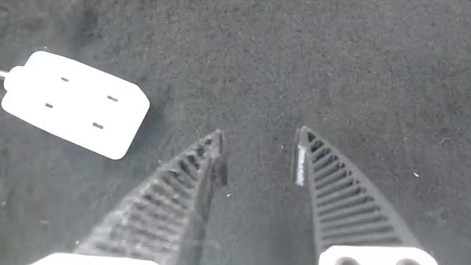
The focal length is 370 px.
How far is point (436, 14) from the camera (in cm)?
20.3
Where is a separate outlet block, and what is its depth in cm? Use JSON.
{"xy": [76, 104], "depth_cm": 15.3}
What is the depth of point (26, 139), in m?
0.161
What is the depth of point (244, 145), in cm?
16.8
